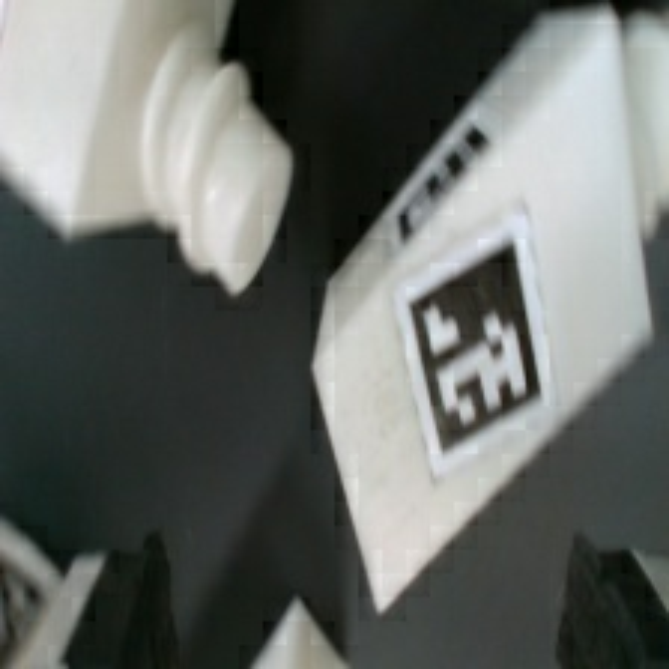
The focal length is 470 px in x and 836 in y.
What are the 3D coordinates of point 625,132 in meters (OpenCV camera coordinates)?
(0.049, -0.019, 0.080)

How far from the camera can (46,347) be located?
13.5 centimetres

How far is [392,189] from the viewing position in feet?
0.393

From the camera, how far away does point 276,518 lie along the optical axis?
140 millimetres

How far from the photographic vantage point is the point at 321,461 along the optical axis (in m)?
0.136

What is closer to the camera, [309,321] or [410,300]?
[410,300]

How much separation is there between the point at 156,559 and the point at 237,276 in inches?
1.35

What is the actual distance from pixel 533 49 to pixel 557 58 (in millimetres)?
17

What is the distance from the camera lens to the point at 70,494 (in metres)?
0.143

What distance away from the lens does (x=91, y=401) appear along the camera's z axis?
5.39 inches

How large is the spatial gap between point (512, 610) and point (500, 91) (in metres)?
0.088

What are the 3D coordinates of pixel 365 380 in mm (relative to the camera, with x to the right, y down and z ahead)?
(5, 6, 92)

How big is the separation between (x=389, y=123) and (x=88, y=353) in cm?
9.1

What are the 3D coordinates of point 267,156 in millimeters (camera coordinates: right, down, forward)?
(-14, -19, 91)

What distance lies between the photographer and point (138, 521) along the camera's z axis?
14.4 cm

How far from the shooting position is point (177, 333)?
0.430 feet

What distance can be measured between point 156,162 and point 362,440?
5.1 cm

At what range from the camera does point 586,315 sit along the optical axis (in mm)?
87

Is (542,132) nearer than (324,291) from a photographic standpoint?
Yes

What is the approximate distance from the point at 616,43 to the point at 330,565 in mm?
105

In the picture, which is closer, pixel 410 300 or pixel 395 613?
pixel 410 300
